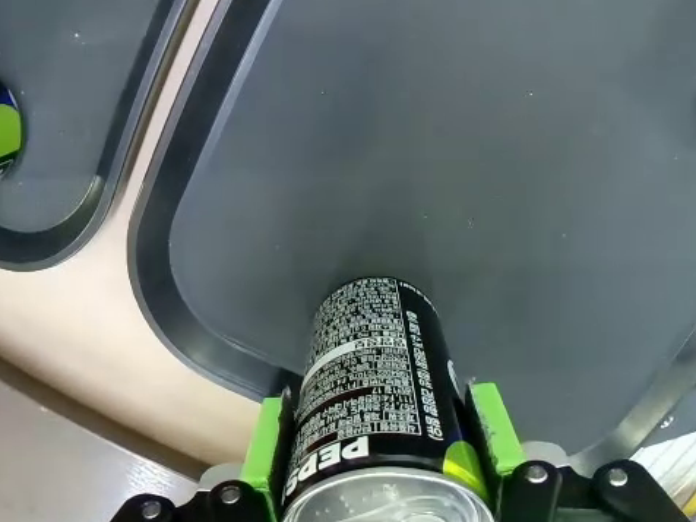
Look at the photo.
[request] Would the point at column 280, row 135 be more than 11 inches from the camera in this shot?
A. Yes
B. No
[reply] B
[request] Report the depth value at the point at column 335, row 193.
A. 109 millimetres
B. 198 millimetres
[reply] B
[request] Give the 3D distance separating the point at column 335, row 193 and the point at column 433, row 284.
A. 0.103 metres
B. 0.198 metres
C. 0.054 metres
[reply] C
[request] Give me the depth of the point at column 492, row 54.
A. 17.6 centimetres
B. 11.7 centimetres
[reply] A
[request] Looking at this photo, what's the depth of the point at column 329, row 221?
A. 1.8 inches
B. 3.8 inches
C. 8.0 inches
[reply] C
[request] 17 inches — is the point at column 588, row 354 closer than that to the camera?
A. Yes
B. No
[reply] A
